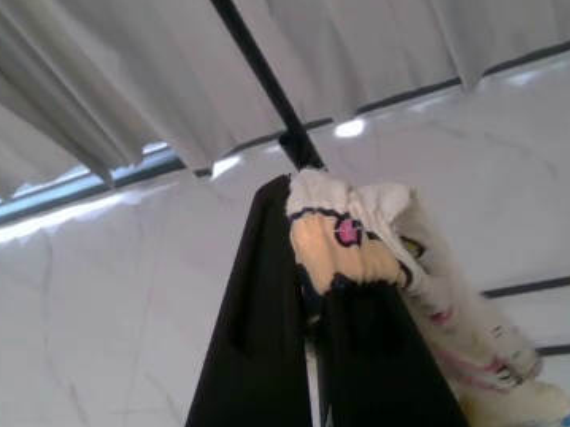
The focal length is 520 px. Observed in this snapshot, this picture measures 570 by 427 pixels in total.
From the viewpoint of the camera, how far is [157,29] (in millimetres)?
1494

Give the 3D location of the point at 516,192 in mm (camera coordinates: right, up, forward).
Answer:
(597, 54, 1363)

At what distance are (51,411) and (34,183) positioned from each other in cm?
98.2

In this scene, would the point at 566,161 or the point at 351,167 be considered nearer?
the point at 566,161

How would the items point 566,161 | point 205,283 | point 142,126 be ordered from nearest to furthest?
1. point 566,161
2. point 205,283
3. point 142,126

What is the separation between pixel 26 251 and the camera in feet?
6.76

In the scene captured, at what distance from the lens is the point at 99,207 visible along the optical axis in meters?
2.02

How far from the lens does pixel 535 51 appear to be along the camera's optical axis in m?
1.54

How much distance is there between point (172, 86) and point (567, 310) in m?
1.26

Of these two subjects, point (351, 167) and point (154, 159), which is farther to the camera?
point (154, 159)

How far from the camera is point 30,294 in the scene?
6.274 feet

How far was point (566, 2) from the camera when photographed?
143.9cm

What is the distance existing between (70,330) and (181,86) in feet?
3.00

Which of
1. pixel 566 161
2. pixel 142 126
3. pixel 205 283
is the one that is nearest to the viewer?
pixel 566 161

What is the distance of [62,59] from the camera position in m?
1.55

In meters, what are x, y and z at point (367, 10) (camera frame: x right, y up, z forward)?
(0.235, 0.580, 1.472)

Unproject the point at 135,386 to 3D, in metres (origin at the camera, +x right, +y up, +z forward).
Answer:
(-0.441, -0.512, 1.501)

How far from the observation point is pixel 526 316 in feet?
3.88

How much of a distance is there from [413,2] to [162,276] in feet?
3.72

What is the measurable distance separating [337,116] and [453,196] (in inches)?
19.37

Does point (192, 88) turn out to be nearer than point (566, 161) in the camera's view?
No

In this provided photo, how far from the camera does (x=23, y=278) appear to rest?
6.477 ft

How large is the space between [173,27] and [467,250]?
102.9 cm
